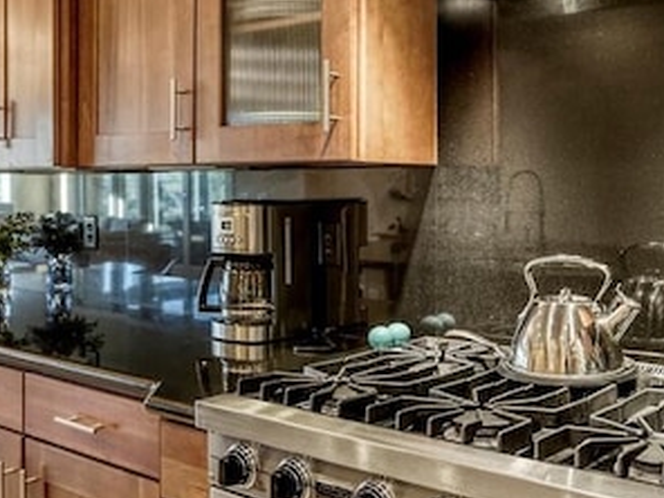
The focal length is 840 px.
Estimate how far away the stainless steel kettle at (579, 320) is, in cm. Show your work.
Endpoints: (517, 317), (637, 317)
Real span: about 21.9 cm
Apparent span = 637 - 517 = 120 px
Distance from the camera = focal length * real span / apparent span = 840 * 21.9 / 120 = 153.3 cm
